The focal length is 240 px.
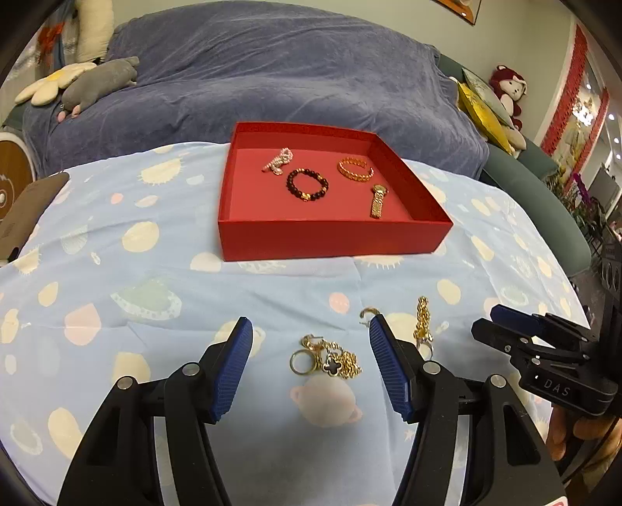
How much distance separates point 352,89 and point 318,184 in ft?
2.832

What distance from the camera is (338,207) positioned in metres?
0.295

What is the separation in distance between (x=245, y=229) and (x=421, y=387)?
0.537 ft

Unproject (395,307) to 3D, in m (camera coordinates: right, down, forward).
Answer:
(0.078, 0.043, 0.214)

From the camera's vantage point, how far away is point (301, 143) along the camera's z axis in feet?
1.202

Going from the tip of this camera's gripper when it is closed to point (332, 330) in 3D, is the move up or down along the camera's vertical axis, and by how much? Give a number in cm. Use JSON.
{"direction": "down", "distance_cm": 2.0}

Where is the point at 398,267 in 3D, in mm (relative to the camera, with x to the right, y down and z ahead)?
(91, 7, 243)

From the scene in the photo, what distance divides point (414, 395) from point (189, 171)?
0.352 m

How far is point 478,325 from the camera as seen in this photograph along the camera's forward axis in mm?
152

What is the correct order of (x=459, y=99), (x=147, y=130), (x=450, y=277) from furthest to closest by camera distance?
(x=459, y=99), (x=147, y=130), (x=450, y=277)

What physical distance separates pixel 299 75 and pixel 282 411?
117.6 centimetres

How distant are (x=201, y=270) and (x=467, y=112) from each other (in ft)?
5.398

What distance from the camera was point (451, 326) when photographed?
211mm

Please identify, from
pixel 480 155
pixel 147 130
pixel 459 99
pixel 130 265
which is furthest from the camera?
pixel 459 99

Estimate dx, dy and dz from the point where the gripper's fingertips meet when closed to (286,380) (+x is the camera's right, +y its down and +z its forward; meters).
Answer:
(-0.018, 0.049, 0.026)

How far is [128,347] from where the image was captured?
135 millimetres

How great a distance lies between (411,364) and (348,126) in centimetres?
86.0

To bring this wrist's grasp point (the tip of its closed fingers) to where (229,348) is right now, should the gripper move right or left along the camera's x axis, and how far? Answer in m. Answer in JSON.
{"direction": "left", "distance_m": 0.033}

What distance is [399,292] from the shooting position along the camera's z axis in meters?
0.225

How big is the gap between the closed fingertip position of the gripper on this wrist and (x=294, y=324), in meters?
0.057

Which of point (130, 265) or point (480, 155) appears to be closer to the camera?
point (130, 265)

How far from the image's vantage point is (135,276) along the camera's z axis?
178mm

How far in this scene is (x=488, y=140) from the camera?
3.439ft

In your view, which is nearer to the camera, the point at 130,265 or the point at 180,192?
the point at 130,265

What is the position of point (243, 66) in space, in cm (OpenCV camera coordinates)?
(-31.2, -88.0, 78.8)

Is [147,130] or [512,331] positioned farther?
[147,130]

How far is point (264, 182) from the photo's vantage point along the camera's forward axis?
0.991 feet
